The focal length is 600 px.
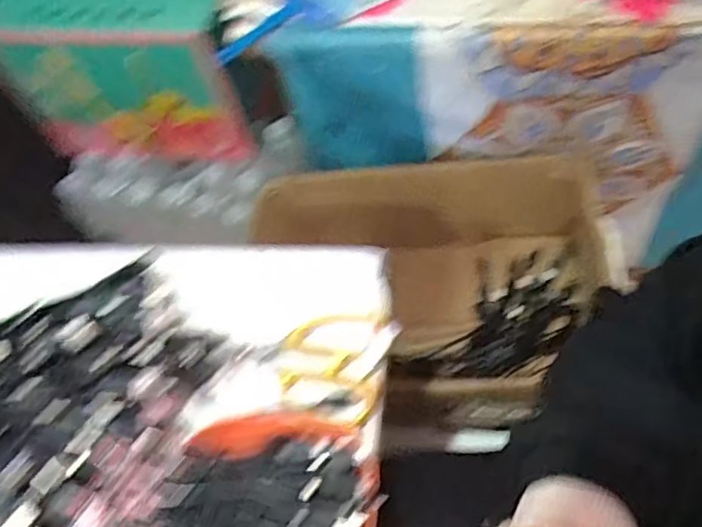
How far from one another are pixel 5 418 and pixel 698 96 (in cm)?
68.8

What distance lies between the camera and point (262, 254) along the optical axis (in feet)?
1.687

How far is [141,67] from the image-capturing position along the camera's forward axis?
0.812 metres

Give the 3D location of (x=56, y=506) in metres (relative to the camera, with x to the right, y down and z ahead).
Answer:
(-0.177, 0.147, 0.386)

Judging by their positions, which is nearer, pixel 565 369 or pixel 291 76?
pixel 565 369

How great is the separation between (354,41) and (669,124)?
14.59 inches

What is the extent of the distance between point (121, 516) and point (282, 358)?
0.145 meters

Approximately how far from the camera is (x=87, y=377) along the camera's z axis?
0.420m

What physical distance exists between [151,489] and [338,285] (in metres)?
0.190

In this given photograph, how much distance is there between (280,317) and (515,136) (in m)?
0.387

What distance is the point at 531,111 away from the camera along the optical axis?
66.1cm

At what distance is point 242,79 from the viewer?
0.894 metres

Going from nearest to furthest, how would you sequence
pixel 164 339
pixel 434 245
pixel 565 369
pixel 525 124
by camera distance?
pixel 565 369 < pixel 164 339 < pixel 525 124 < pixel 434 245

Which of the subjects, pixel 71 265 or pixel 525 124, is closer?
pixel 71 265

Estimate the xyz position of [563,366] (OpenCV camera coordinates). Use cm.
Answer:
(12.0, 5.8, 32.5)

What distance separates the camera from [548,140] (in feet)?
2.284

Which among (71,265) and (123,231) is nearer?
(71,265)

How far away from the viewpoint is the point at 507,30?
0.585 meters

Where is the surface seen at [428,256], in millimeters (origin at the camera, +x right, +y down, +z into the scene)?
(116, -11, 868)

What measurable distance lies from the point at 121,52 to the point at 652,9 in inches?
24.95

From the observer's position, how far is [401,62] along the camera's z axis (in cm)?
61.7

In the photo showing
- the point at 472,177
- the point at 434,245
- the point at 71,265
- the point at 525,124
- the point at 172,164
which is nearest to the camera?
the point at 71,265

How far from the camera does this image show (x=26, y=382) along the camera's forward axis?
417 millimetres
